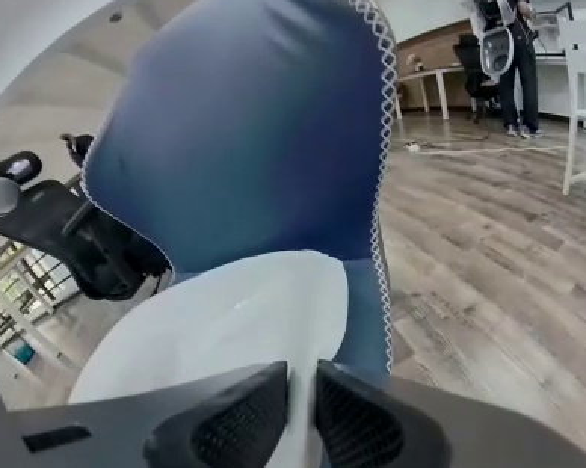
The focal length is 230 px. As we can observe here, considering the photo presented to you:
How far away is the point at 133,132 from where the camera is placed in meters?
0.28

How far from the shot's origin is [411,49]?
2993 mm

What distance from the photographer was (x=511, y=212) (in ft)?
2.49

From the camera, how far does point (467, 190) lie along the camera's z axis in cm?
101.2

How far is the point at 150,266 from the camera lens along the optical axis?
2.211ft

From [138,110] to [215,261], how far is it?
0.813 feet

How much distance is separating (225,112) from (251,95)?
1.42 inches

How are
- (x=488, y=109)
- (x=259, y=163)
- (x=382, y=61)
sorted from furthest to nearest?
1. (x=488, y=109)
2. (x=259, y=163)
3. (x=382, y=61)

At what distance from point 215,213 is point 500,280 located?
81.4cm

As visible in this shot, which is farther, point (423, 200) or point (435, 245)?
point (423, 200)

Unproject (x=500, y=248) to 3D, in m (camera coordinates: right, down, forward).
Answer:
(0.750, 0.042, 0.643)

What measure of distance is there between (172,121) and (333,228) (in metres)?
0.24

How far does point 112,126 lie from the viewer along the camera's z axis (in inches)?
11.48

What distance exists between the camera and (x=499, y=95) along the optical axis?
74.55 inches

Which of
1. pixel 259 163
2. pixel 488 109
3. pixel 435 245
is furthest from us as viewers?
pixel 488 109

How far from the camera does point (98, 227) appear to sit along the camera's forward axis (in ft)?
1.71

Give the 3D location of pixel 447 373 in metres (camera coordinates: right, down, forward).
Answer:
(0.372, 0.335, 0.424)

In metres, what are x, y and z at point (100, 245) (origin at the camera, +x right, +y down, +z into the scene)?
(-0.537, 0.024, 0.535)

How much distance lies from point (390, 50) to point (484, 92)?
3.26 m

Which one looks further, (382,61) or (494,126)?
(494,126)

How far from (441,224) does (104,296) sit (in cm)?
137.0

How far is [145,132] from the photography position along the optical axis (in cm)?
27.5

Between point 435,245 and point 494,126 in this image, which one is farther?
point 494,126
